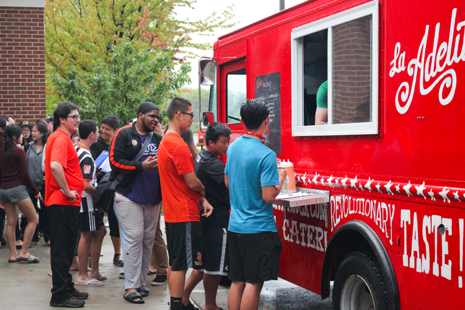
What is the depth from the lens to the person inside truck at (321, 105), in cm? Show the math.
Opposite edges: (322, 83), (321, 124)
True size across the line of sight ≈ 35.7 cm
Size in the image = √((322 - 321)² + (124 - 83)²) = 41 px
Focal length ≈ 490 px
Depth = focal length · true size / size in the image = 490 · 35.7 / 41 = 426.7 cm
